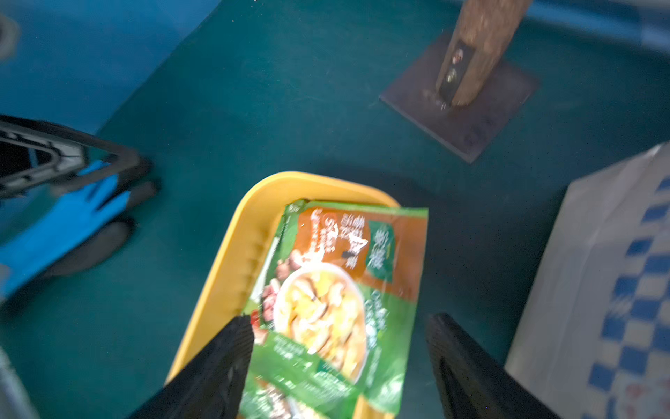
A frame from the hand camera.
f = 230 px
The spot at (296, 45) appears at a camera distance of 38.5 cm.
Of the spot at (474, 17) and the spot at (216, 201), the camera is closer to the spot at (474, 17).
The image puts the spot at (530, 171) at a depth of 26.0 cm.
